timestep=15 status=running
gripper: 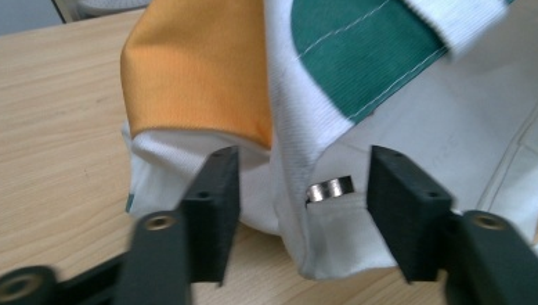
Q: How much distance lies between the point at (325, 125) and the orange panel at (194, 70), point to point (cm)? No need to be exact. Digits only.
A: 9
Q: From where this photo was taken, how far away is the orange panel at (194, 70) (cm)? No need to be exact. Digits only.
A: 15
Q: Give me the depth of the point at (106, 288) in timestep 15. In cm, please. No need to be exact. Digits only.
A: 6
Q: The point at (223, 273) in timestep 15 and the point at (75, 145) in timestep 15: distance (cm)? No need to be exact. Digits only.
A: 25
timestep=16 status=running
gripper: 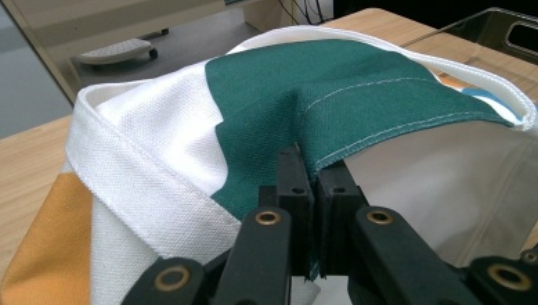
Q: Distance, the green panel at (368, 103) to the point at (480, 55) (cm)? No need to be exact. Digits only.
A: 47
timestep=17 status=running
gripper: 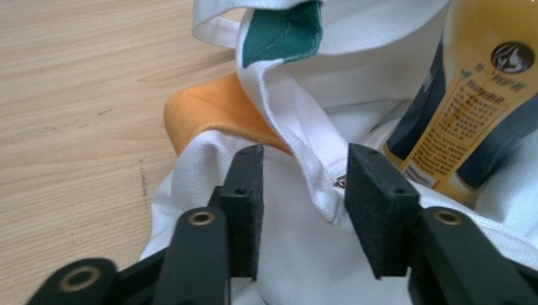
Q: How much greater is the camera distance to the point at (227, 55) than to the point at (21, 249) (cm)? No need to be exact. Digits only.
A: 10
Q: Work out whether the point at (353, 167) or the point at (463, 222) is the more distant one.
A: point at (353, 167)
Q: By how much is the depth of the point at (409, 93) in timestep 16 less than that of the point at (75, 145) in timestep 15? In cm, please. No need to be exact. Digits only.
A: 14
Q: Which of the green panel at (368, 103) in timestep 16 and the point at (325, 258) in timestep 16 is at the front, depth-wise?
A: point at (325, 258) in timestep 16
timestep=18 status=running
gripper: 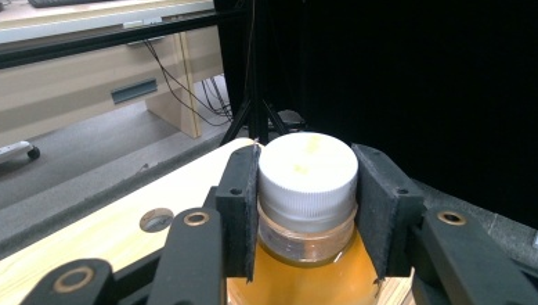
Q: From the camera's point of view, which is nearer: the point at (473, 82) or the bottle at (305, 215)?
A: bottle at (305, 215)
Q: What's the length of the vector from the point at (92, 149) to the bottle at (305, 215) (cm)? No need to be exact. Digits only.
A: 192
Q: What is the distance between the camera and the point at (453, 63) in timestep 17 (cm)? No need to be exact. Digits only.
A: 11
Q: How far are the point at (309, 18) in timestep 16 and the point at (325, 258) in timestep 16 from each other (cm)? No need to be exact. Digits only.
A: 197
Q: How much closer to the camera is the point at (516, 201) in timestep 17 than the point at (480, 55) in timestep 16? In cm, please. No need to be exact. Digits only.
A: 33
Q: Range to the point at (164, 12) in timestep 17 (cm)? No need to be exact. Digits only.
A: 31
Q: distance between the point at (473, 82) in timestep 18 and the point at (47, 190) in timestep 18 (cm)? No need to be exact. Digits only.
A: 185
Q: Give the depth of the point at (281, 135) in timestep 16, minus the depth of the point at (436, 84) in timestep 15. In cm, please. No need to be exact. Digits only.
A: -9
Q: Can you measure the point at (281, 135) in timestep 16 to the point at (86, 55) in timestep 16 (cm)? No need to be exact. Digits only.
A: 200
